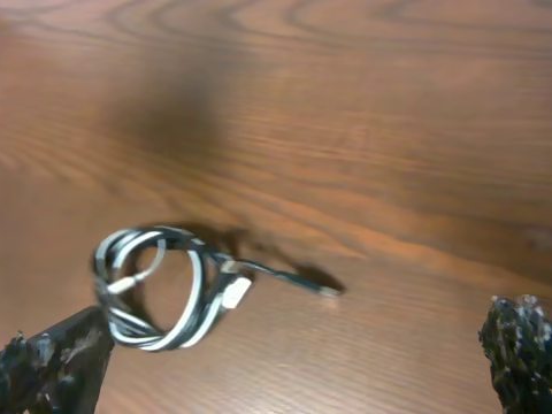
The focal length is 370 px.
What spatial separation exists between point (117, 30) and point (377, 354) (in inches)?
20.46

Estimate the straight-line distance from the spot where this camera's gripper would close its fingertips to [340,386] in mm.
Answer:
188

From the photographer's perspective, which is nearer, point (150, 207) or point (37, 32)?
point (150, 207)

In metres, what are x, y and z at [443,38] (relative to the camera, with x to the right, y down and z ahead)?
(0.150, -0.151, 0.326)

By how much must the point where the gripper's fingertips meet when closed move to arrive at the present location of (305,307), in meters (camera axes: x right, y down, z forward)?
(0.019, 0.042, 0.189)

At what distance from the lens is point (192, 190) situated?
36.5 cm

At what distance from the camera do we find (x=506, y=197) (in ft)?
0.85

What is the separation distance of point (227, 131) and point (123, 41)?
0.807ft

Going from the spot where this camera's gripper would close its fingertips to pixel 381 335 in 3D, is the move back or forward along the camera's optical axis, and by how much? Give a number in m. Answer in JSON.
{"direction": "forward", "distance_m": 0.162}

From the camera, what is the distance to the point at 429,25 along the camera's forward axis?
0.34 metres

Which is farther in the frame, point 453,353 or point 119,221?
point 119,221

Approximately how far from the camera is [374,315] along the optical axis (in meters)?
0.26

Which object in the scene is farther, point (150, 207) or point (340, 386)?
point (150, 207)

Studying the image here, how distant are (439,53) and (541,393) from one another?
318 mm

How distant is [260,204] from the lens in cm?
33.2

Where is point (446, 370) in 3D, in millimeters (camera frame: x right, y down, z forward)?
(110, 105, 235)

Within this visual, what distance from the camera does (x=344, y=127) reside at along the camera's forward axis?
1.081 ft

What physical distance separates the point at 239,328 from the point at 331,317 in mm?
75

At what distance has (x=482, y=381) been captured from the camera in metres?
0.23

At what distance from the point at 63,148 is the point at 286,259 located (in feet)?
1.09

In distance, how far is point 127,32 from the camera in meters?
0.51

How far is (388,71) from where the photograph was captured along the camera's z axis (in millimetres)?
334

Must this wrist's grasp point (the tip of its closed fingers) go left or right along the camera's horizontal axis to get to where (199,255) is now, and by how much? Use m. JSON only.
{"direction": "left", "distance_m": 0.065}

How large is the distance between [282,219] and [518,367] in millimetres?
249

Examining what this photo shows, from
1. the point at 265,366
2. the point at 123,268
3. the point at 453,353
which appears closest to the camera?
the point at 453,353

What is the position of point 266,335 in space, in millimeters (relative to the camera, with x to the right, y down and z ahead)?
(-7, 98, 287)

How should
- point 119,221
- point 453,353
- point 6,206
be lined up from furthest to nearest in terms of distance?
point 6,206 → point 119,221 → point 453,353
